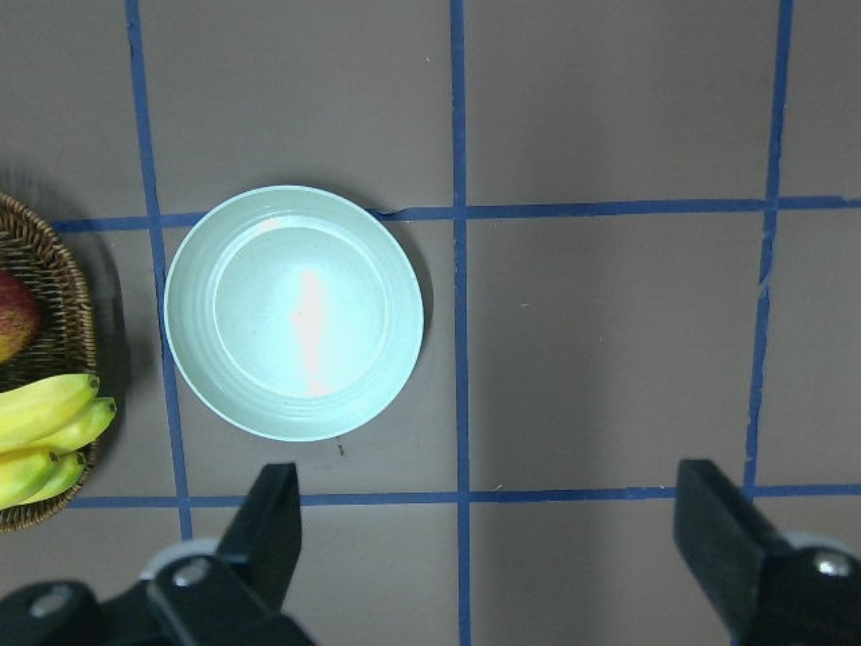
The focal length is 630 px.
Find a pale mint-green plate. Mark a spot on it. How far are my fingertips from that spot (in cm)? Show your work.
Where the fingertips would meet: at (486, 473), depth ≈ 15.9 cm
Pale mint-green plate: at (293, 319), depth ≈ 49.6 cm
Forward = object depth - fingertip depth = 49.6 - 15.9 = 33.7 cm
Right of the fingertips ≈ -12.8 cm
Down from the fingertips ≈ -4.0 cm
Total distance = √(forward² + right² + down²) = √(33.7² + (-12.8)² + (-4.0)²) = 36.3 cm
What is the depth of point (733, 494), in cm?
12.4
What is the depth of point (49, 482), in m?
0.457
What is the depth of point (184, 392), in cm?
51.5
